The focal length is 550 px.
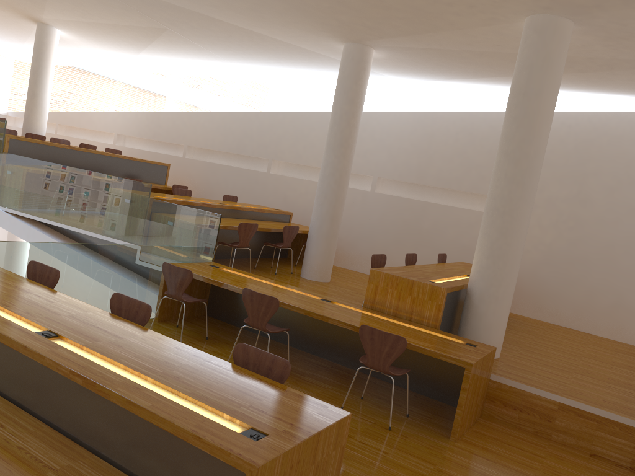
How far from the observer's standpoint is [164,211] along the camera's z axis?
6538 millimetres

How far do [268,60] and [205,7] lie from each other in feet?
7.15

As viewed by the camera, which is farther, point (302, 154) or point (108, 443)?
point (302, 154)

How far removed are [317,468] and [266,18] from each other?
624 centimetres

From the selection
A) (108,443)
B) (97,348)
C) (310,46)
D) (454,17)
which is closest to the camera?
(108,443)

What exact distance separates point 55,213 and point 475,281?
5.49m

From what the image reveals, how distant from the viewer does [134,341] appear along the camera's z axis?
3.09 m

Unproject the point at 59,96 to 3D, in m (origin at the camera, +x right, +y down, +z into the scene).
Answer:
(-6.47, -3.54, 13.78)

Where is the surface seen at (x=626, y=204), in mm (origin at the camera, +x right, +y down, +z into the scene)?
(4142, -454, 7382)

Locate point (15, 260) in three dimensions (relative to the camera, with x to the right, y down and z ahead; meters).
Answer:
(-2.43, 0.18, 4.42)

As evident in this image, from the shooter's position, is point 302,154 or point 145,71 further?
point 145,71

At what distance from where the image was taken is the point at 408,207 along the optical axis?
8936mm

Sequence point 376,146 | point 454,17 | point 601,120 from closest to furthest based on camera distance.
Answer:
point 454,17 < point 601,120 < point 376,146

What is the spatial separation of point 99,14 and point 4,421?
8.40 m

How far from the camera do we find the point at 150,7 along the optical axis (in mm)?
8152

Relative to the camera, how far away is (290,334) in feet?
18.5

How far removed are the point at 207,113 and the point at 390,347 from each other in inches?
328

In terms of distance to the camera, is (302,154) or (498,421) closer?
(498,421)

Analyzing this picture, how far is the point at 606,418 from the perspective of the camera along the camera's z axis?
421 centimetres

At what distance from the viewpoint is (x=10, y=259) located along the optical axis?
4388 mm

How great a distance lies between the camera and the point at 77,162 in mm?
8917

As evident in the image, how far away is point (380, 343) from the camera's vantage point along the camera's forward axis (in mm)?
4076

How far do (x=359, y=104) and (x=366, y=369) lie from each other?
3816 millimetres
